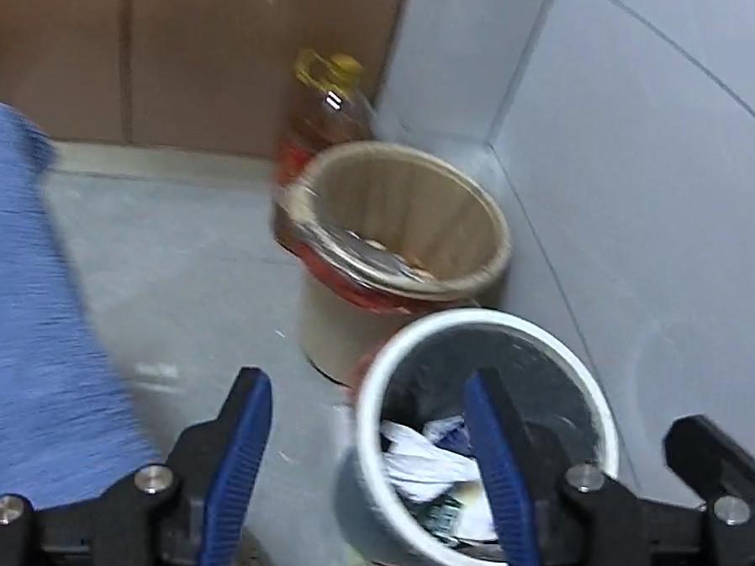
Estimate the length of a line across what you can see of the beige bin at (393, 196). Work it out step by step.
True size ≈ 27.5 cm
Edge pixels: (303, 286), (473, 181)
Apparent size = √((473 - 303)² + (286 - 181)²) = 200 px
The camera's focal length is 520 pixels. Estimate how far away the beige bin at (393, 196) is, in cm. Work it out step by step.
Distance = focal length × true size / apparent size = 520 × 27.5 / 200 = 71.5 cm
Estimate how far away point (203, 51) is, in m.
0.769
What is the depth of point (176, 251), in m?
0.840
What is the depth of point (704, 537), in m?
0.061
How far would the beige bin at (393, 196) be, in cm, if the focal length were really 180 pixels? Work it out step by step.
Distance = focal length × true size / apparent size = 180 × 27.5 / 200 = 24.8 cm
